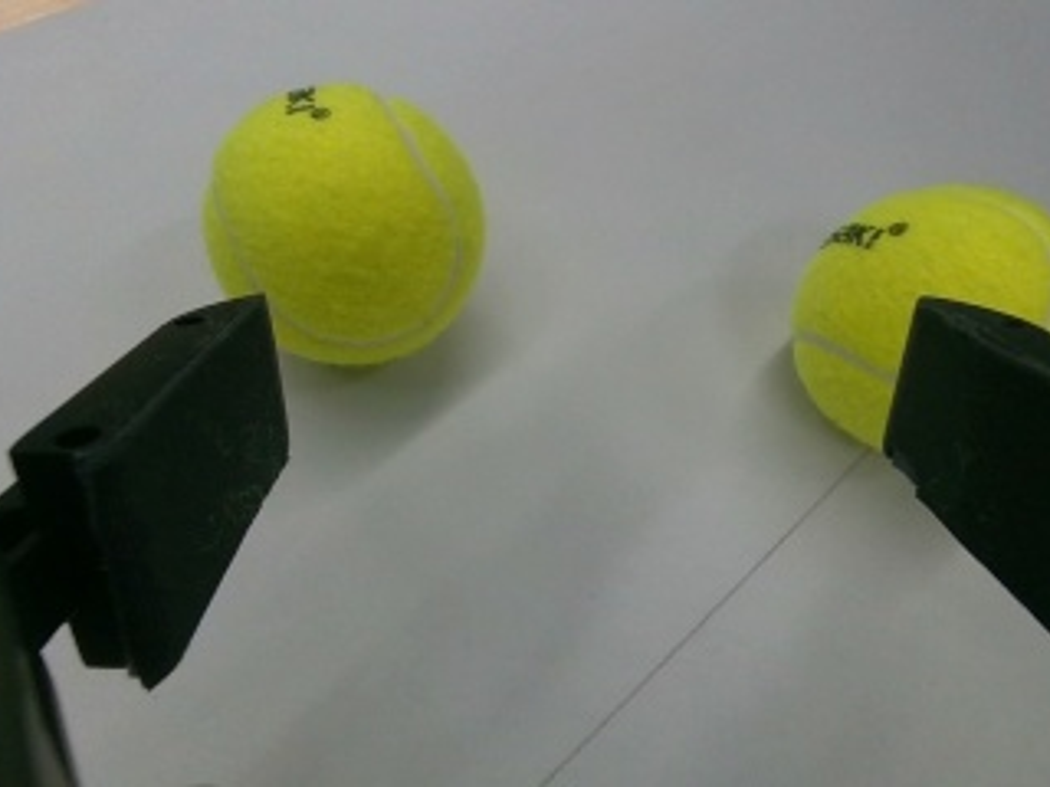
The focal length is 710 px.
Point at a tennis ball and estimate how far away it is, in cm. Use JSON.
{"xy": [339, 198], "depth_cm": 14.3}
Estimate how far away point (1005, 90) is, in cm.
28.6
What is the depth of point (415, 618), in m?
0.16
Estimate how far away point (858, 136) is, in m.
0.26
